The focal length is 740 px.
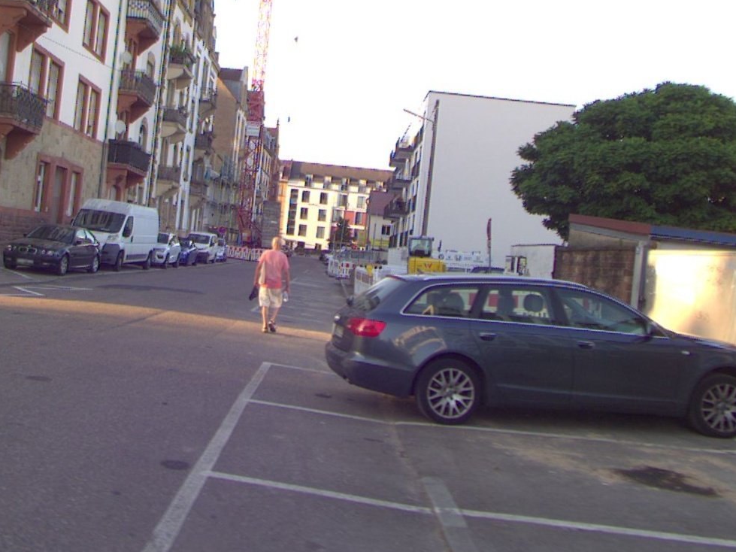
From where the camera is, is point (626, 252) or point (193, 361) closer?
point (193, 361)

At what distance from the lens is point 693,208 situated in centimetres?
2150

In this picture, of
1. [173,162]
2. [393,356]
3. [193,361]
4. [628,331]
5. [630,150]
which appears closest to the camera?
[393,356]

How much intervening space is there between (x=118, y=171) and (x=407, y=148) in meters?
40.5

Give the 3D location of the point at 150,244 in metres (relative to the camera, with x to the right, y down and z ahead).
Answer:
(-8.79, -1.20, 29.07)

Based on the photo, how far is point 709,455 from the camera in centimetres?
729

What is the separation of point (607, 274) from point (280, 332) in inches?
309

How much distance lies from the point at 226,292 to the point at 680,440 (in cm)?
1504

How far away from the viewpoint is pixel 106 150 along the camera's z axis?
111 feet

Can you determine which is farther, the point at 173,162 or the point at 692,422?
the point at 173,162

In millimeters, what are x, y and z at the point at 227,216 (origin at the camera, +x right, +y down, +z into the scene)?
(-13230, -5381, 68136)

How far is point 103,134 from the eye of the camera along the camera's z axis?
3341 centimetres

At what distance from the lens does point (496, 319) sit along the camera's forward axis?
362 inches

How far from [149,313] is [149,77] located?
31.3m

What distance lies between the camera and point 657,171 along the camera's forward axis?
20694 mm

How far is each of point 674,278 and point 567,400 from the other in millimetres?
8110

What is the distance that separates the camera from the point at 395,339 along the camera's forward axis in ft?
24.2

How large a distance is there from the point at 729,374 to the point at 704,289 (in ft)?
19.3

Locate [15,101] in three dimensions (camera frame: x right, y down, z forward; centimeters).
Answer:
(-1085, -515, 2145)

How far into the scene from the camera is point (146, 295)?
17346 mm

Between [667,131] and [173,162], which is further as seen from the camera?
[173,162]

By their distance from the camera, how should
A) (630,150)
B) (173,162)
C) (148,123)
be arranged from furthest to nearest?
(173,162) → (148,123) → (630,150)

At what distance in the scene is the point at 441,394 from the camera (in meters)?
7.44
